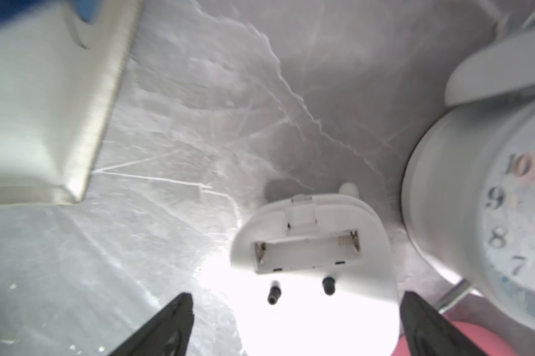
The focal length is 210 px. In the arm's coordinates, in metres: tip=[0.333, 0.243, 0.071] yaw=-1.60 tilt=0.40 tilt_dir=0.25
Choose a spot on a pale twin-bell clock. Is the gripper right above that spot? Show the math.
Pale twin-bell clock: at (503, 202)
Spot straight below the gripper: (293, 303)
Error right in the image ~ 0.091 m
Error up in the image ~ 0.044 m
Image right, in the arm's axes = (cos(yaw), sin(yaw)) = (cos(-1.60), sin(-1.60)) = (-0.029, -1.000)
Image up, in the arm's axes = (-sin(yaw), cos(yaw)) = (1.000, -0.029)
Move = error right * image right + error up * image up = 0.091 * (-0.029, -1.000) + 0.044 * (1.000, -0.029) = (0.041, -0.092) m
Target = tip + move = (0.333, 0.243) + (0.041, -0.092) = (0.374, 0.151) m
Distance to move = sqrt(0.041**2 + (-0.092)**2) = 0.101 m
Lined up (within 0.02 m)? 0.101 >= 0.02, so no
